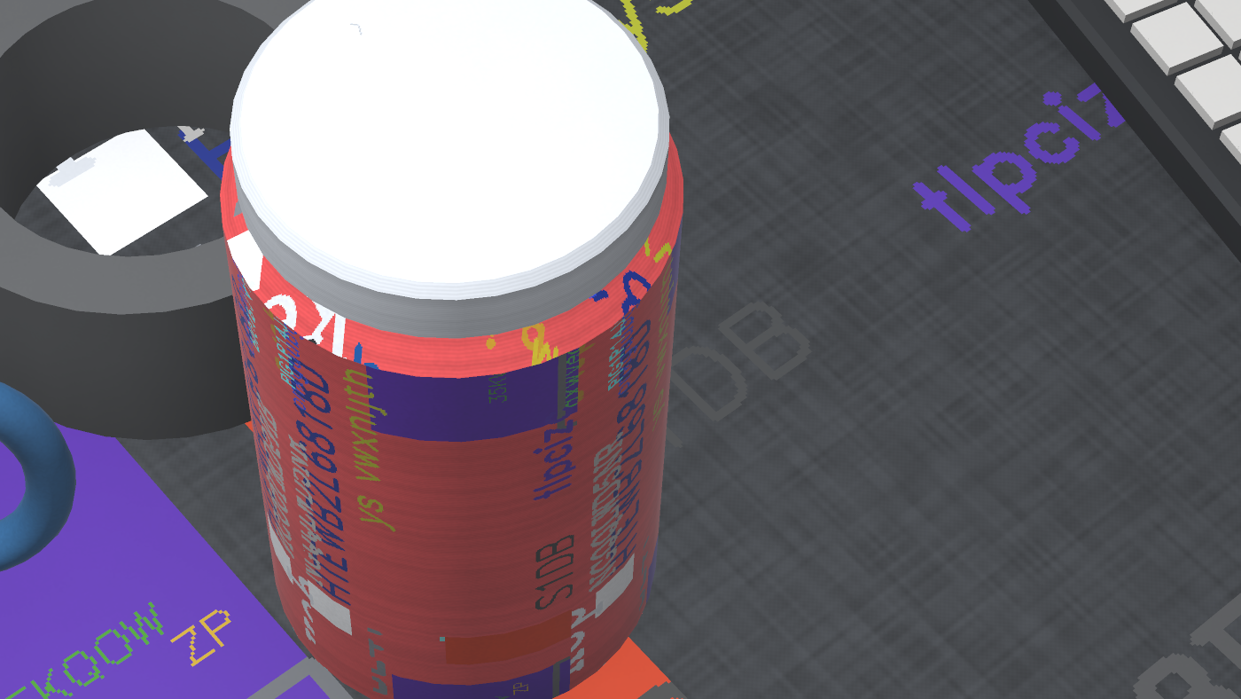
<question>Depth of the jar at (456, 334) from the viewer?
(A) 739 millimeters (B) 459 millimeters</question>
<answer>B</answer>
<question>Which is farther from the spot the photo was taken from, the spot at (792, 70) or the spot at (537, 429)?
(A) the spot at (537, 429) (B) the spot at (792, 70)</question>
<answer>B</answer>
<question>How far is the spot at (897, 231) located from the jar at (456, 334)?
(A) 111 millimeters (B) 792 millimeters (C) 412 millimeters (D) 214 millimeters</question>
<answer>D</answer>
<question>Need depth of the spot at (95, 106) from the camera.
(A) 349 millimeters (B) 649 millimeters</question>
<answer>B</answer>
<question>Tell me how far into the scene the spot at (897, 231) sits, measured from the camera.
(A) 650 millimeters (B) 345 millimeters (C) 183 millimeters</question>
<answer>A</answer>
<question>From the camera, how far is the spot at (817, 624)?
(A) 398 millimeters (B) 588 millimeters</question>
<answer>B</answer>
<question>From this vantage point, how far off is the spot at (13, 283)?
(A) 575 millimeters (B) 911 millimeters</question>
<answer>A</answer>
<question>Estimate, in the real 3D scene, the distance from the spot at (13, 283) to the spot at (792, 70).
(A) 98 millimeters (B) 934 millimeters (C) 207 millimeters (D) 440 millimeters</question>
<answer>C</answer>
